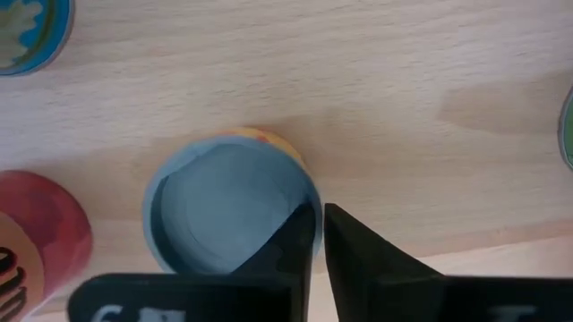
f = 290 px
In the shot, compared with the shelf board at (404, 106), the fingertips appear lower.
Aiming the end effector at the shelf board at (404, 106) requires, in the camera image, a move up.
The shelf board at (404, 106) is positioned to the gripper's right.
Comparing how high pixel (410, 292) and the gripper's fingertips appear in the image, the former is lower.
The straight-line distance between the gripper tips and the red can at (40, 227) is 4.3 inches.
